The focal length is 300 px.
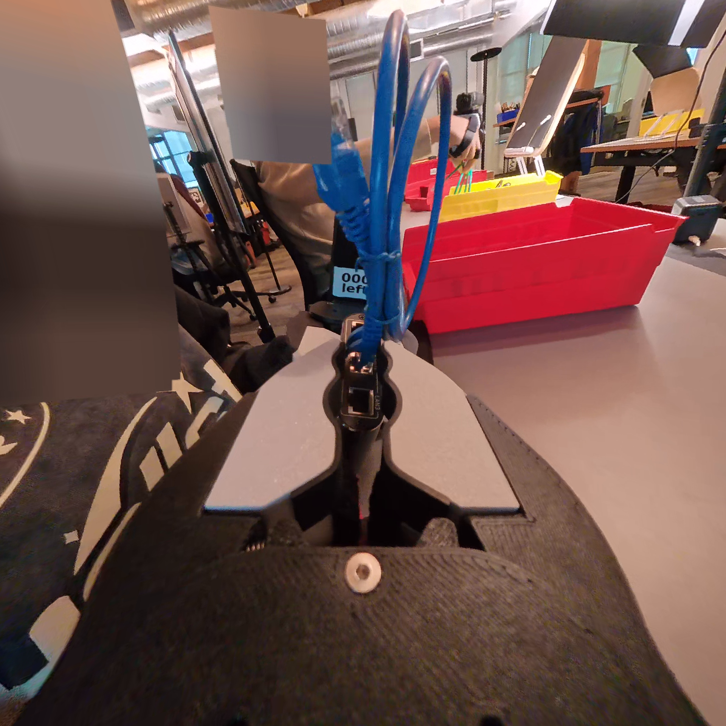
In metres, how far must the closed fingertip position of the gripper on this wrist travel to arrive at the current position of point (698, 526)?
0.226

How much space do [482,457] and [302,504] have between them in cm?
4.4

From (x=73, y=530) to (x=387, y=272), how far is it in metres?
0.229

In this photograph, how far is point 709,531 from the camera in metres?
0.176

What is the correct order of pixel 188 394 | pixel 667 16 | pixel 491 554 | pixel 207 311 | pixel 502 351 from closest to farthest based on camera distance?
pixel 491 554 < pixel 188 394 < pixel 502 351 < pixel 207 311 < pixel 667 16

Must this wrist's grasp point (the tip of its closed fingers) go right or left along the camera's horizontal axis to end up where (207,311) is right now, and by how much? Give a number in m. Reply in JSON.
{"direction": "left", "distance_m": 0.195}

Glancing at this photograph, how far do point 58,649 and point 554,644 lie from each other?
252mm

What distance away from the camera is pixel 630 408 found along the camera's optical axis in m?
0.258

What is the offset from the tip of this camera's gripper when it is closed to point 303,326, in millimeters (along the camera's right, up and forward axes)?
(-43, 19, 79)

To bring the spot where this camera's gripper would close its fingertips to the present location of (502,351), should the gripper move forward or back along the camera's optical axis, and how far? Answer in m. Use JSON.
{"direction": "forward", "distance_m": 0.212}

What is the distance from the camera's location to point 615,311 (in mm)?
386

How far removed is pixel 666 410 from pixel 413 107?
0.304m

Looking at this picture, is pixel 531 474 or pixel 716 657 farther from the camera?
pixel 716 657

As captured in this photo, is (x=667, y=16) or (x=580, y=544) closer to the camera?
(x=580, y=544)

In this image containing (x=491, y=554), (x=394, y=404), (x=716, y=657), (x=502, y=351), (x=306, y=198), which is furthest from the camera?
(x=306, y=198)

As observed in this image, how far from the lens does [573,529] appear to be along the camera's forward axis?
60mm

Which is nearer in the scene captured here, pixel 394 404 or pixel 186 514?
pixel 186 514

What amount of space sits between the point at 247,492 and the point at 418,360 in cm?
7.1

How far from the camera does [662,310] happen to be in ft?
1.208

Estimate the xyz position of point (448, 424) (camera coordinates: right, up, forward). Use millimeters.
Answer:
(24, -17, 84)

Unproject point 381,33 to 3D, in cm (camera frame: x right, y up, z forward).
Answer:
(29.1, 512.0, 473.8)

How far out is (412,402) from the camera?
92 mm

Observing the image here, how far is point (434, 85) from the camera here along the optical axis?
4.00 inches

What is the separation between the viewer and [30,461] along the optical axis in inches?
6.93

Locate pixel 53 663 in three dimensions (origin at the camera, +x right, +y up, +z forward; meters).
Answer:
(-0.164, -0.159, 0.161)

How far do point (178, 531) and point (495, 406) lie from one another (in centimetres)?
28.0

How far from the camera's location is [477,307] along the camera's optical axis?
1.274ft
